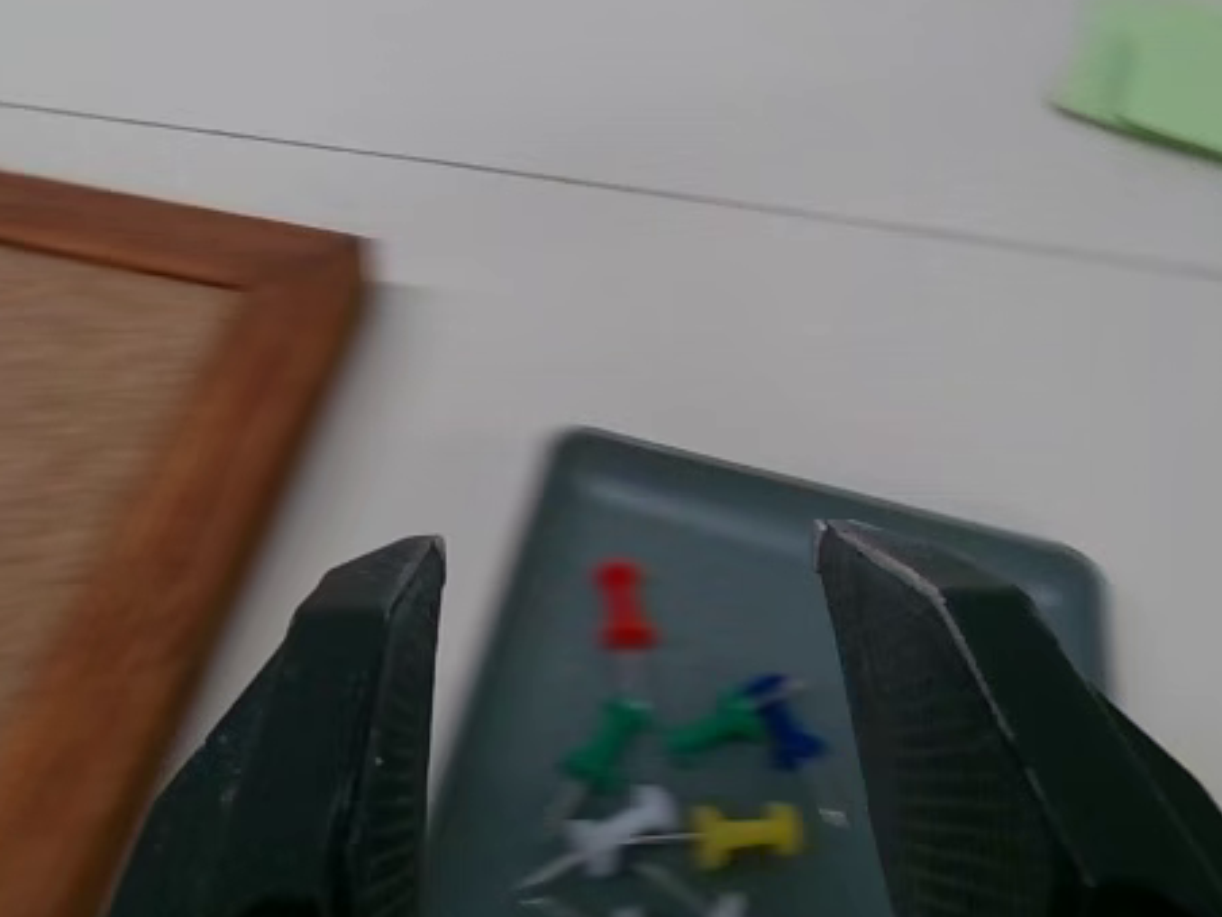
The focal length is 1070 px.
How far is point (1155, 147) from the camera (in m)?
0.27
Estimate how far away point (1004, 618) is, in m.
0.07
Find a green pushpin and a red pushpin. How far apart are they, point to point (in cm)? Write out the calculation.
Green pushpin: at (734, 723), depth ≈ 16.0 cm
Red pushpin: at (631, 637), depth ≈ 16.9 cm
Difference across the image ≈ 1.9 cm
Depth difference = 16.9 - 16.0 = 0.9 cm
Straight-line distance = √(difference across the image² + depth difference²) = √(1.9² + 0.9²) = 2.1 cm
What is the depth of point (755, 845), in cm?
14.9
